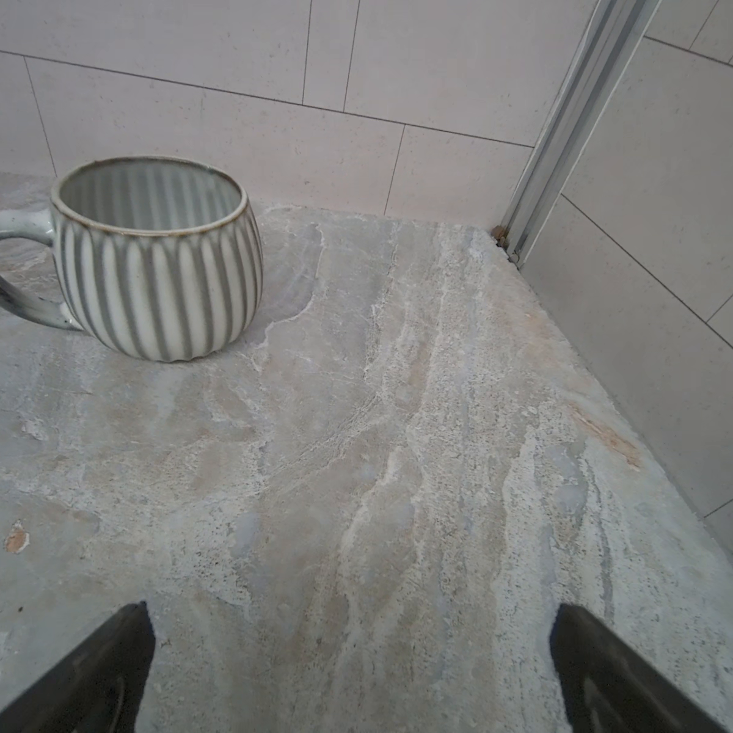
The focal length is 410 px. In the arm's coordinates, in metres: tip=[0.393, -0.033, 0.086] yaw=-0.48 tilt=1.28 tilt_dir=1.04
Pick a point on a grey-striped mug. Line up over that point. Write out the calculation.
Grey-striped mug: pixel (138, 242)
Spot straight below the gripper: (307, 711)
Gap right in the picture: about -0.089 m
Gap up in the picture: about 0.134 m
Picture right, in the arm's axes = (cos(yaw), sin(yaw)) = (cos(-0.48), sin(-0.48)) = (0.887, -0.462)
Picture up, in the arm's axes = (-sin(yaw), cos(yaw)) = (0.462, 0.887)
Move = gap right * picture right + gap up * picture up = -0.089 * (0.887, -0.462) + 0.134 * (0.462, 0.887) = (-0.017, 0.160) m
Target = tip + move = (0.393, -0.033) + (-0.017, 0.160) = (0.376, 0.127) m
Length of the move = sqrt((-0.017)^2 + 0.160^2) = 0.161 m
Already lined up (within 0.02 m)? 0.161 >= 0.02, so no
